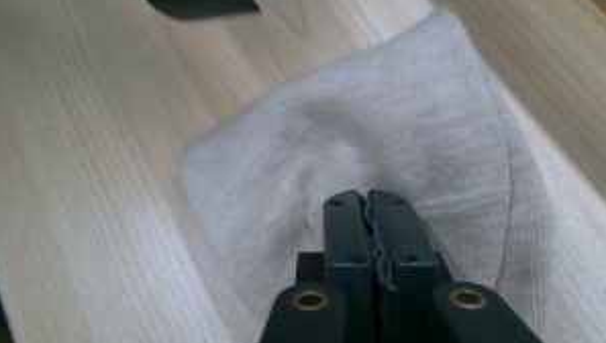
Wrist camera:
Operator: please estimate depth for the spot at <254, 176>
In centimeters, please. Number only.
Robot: 10.9
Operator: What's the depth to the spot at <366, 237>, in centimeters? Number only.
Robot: 7.2
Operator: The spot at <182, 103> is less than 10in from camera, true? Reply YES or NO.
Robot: YES
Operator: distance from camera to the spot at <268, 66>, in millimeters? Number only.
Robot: 155
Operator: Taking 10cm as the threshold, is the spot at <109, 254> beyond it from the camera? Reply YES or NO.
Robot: YES
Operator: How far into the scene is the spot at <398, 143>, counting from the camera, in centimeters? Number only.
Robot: 9.4
